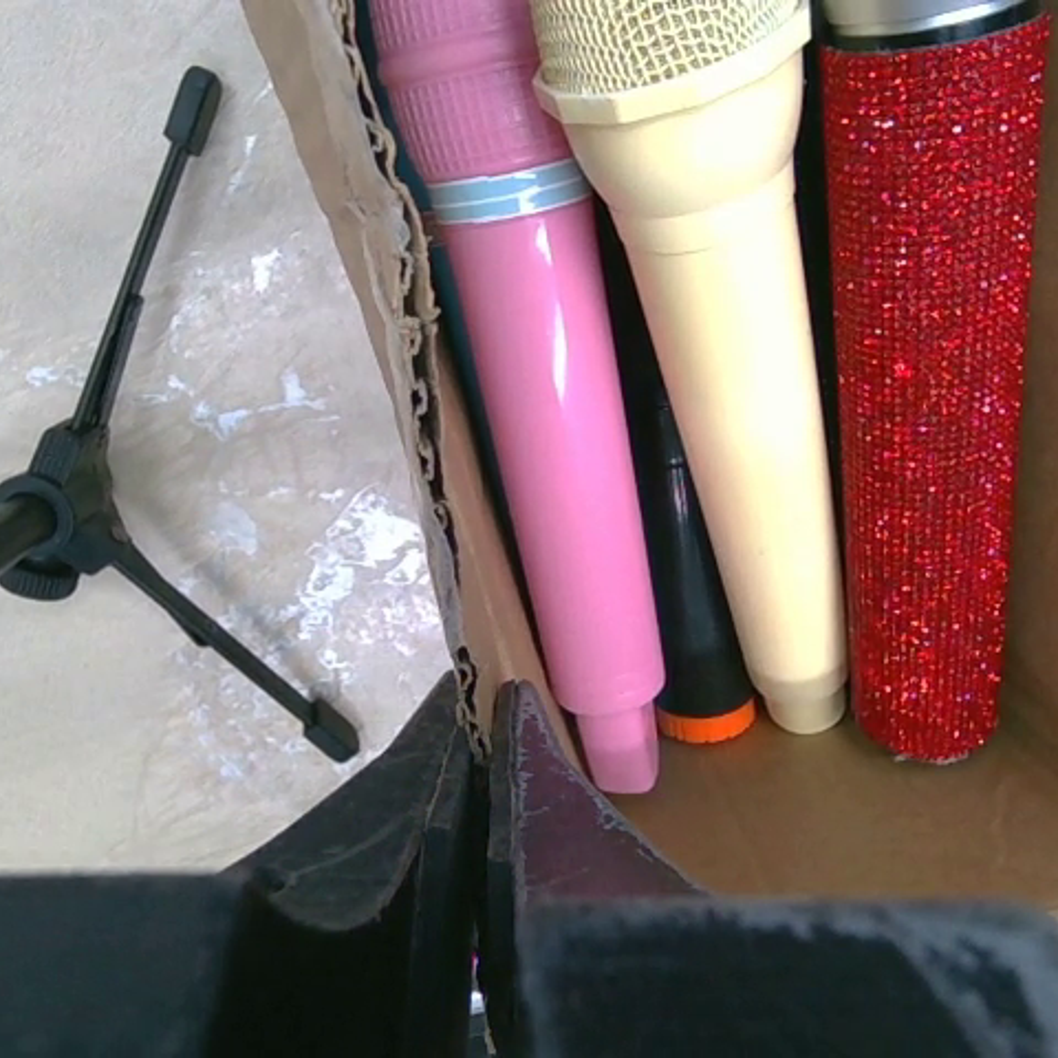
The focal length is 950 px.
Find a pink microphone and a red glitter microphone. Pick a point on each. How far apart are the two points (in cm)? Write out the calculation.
Pink microphone: at (512, 199), depth ≈ 18.4 cm
Red glitter microphone: at (935, 65), depth ≈ 16.4 cm
Gap in the image plane ≈ 7.6 cm
Depth gap = 18.4 - 16.4 = 2.0 cm
Straight-line distance = sqrt(gap in the image plane^2 + depth gap^2) = sqrt(7.6^2 + 2.0^2) = 7.9 cm
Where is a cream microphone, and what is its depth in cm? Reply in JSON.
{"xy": [668, 82], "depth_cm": 15.6}
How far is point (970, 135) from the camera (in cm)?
17.0
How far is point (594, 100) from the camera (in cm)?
16.1
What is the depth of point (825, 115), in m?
0.183
